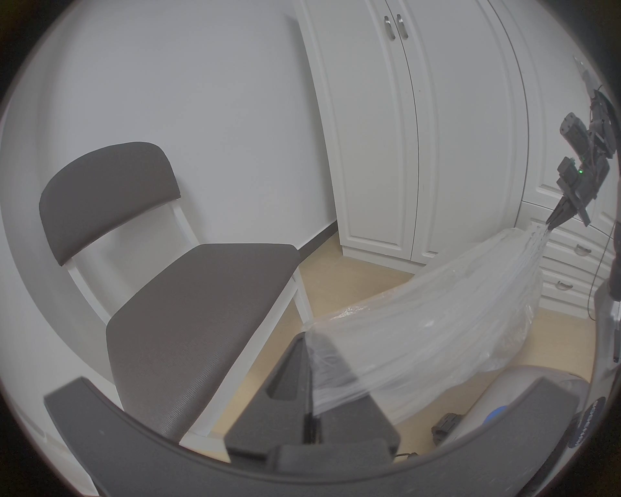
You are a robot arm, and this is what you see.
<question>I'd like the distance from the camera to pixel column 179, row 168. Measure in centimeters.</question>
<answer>Roughly 44.8 cm.</answer>
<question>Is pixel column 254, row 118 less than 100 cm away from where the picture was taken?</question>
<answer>Yep</answer>
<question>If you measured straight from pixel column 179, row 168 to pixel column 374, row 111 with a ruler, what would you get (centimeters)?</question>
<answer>My estimate is 72.9 cm.</answer>
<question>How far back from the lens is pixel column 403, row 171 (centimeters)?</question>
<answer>55.5 cm from the camera.</answer>
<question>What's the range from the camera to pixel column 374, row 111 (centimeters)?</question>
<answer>Pixel column 374, row 111 sits about 49.1 cm away.</answer>
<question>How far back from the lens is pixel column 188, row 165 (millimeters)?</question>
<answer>Maybe 468 mm.</answer>
